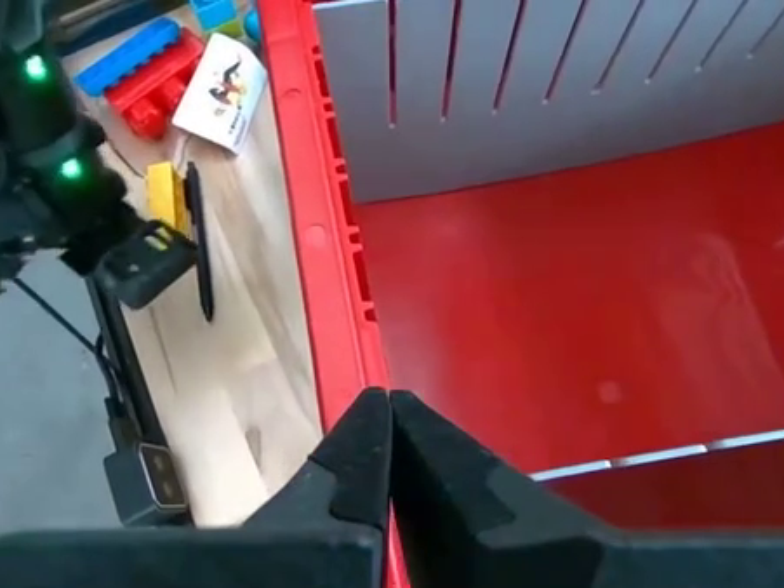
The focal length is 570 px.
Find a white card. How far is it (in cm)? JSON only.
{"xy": [219, 87], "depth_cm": 44.2}
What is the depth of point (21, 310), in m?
1.28
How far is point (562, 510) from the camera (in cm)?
6.2
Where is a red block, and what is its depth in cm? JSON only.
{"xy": [145, 79], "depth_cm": 44.5}
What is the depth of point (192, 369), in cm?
41.4
